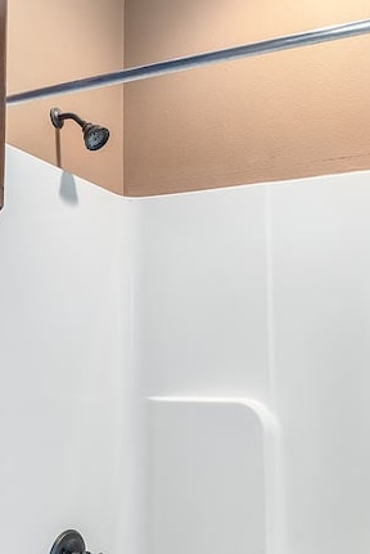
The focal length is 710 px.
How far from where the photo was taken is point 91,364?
2174 millimetres

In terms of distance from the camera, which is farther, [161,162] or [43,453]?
[161,162]

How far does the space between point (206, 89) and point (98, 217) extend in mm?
601

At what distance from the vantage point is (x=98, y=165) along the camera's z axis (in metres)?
2.48

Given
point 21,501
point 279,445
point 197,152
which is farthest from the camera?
point 197,152

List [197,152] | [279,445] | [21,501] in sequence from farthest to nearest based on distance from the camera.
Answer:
[197,152] → [279,445] → [21,501]

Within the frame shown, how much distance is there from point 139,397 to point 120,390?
0.07 metres

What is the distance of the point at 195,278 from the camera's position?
232 centimetres

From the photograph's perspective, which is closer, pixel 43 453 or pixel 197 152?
pixel 43 453

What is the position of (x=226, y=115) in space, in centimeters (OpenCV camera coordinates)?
(14, -52, 246)

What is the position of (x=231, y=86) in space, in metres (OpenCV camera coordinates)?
(0.16, -0.61, 2.47)

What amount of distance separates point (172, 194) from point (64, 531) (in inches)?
45.0

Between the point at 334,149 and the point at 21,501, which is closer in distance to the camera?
the point at 21,501

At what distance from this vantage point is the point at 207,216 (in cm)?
234

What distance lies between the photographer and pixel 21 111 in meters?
2.14

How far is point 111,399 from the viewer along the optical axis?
7.44ft

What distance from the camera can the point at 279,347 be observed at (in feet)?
7.07

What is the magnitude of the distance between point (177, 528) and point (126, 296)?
2.59 feet

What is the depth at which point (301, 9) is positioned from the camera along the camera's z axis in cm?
241

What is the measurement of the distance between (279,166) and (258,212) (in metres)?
0.19

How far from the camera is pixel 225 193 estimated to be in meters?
2.32

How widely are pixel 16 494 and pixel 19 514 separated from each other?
2.2 inches

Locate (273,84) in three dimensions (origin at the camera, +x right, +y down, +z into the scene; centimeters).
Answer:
(29, -61, 241)
